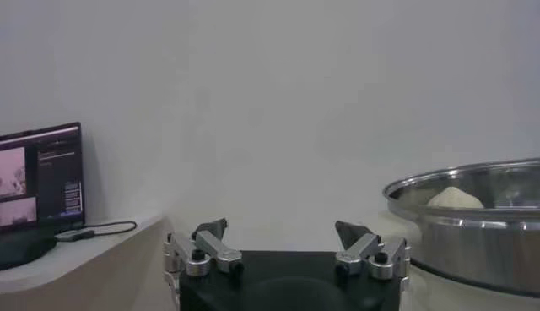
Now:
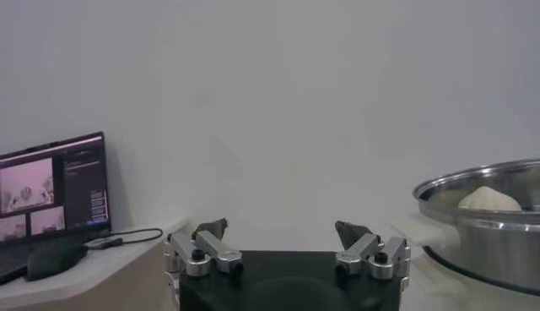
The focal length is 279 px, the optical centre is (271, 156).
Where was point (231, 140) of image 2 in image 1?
[211, 135]
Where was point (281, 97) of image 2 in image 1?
[263, 94]
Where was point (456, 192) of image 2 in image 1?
[425, 191]
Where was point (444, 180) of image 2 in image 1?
[414, 180]
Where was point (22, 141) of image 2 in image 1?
out of view
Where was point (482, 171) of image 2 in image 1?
[449, 173]
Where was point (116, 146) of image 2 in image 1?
[94, 138]
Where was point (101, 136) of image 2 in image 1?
[78, 126]
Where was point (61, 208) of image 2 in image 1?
[33, 199]
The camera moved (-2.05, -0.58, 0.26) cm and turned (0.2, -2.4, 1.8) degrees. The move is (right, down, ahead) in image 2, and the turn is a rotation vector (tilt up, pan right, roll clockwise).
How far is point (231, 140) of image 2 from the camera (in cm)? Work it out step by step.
Same point in image 1: (211, 135)
Lens distortion: small
Without the rotation = (211, 135) rotated by (-0.2, 2.4, -1.8) degrees = (223, 138)
Parallax in x = 223 − 231 = -8 px, too small to triangulate
Estimated depth ≈ 68.6 cm
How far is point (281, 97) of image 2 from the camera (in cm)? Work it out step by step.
Same point in image 1: (263, 94)
Lens distortion: small
Without the rotation = (263, 94) rotated by (-0.2, 2.4, -1.8) degrees = (273, 95)
Parallax in x = 273 − 281 = -8 px, too small to triangulate
Estimated depth ≈ 66.8 cm
